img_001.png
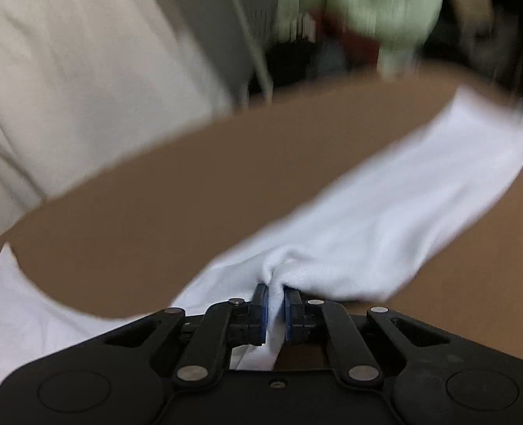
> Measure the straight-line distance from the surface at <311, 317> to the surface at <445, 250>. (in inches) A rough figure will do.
5
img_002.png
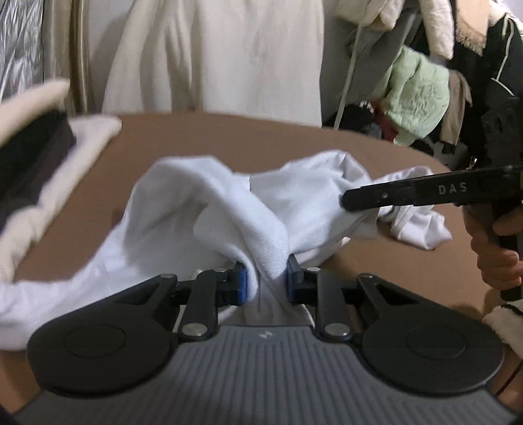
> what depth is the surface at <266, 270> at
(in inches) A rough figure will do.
5
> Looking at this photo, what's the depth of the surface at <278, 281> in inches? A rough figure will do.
5
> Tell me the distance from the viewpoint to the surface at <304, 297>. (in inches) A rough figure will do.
4
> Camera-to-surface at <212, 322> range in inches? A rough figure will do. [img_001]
3
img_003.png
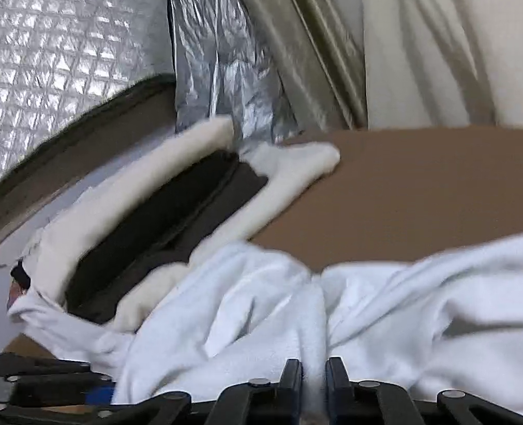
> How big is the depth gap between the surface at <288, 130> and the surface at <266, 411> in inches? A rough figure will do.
46
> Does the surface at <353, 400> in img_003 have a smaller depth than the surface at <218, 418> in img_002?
no
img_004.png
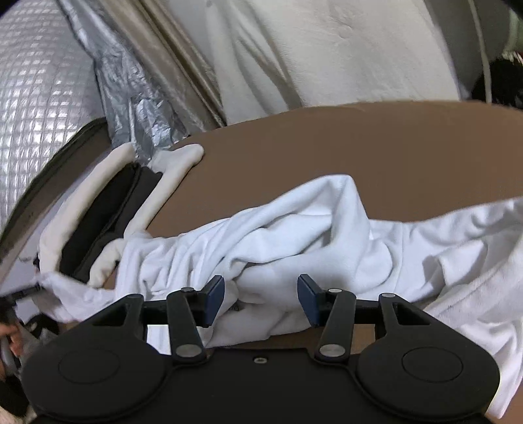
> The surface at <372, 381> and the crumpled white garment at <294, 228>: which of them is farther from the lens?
crumpled white garment at <294, 228>
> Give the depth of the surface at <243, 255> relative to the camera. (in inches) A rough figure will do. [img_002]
5
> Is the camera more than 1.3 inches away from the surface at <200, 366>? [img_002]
yes
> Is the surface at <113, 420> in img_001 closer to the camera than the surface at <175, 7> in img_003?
yes
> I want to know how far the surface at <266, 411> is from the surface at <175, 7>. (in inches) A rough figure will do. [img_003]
49
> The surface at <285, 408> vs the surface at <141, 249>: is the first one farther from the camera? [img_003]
no
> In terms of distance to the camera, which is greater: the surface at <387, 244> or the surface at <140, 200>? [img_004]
surface at <140, 200>
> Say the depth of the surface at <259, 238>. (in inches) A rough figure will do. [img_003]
20
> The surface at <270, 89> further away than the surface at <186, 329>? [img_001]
yes
